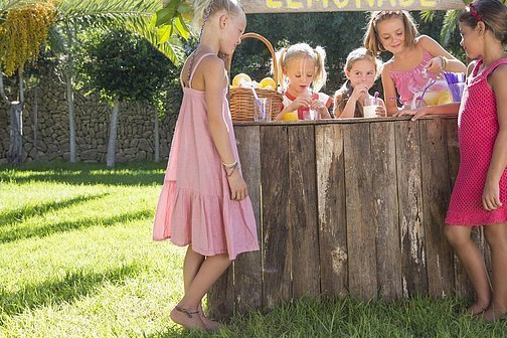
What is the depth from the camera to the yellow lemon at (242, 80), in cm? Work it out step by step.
Opposite edges: (231, 84), (251, 78)
Real size across the view ≈ 10.4 cm
Apparent size = √((251 - 231)² + (84 - 78)²) = 21 px
Focal length ≈ 670 px
Distance from the camera = focal length · real size / apparent size = 670 · 10.4 / 21 = 331.8 cm
